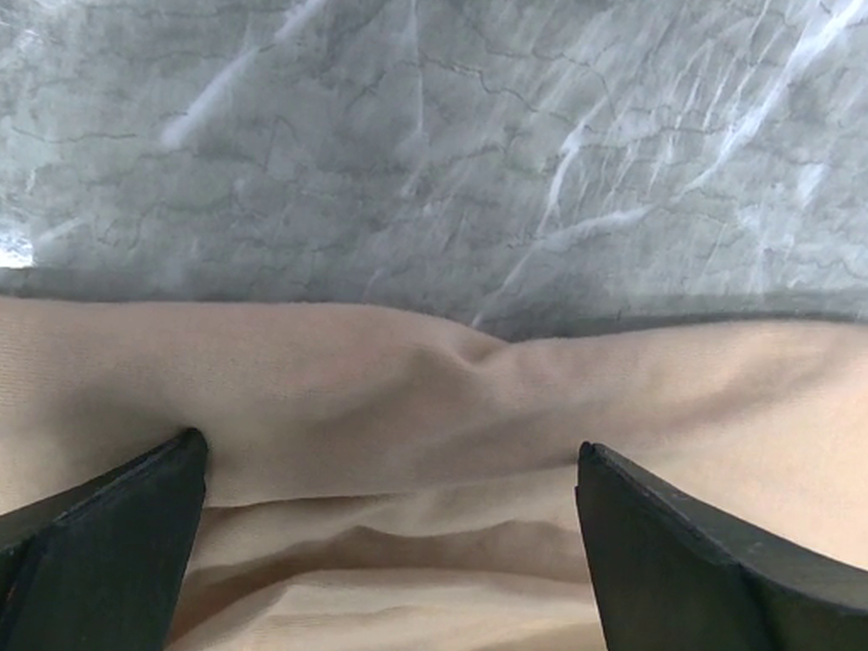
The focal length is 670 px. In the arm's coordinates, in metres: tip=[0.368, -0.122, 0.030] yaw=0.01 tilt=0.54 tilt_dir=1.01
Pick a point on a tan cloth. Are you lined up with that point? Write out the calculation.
Tan cloth: pixel (389, 617)
Where the gripper would land: (379, 436)
Gap right in the picture ≈ 0.003 m
Gap up in the picture ≈ -0.064 m
Picture right, in the arm's axes = (cos(yaw), sin(yaw)) = (cos(0.01), sin(0.01)) = (1.000, 0.010)
Picture up, in the arm's axes = (-sin(yaw), cos(yaw)) = (-0.010, 1.000)
Move = gap right × picture right + gap up × picture up = 0.003 × (1.000, 0.010) + (-0.064) × (-0.010, 1.000) = (0.004, -0.064) m
Target = tip + move = (0.368, -0.122) + (0.004, -0.064) = (0.372, -0.186) m
Length of the move = √(0.004² + (-0.064)²) = 0.064 m
Lined up (within 0.02 m)? 0.064 ≥ 0.02, so no
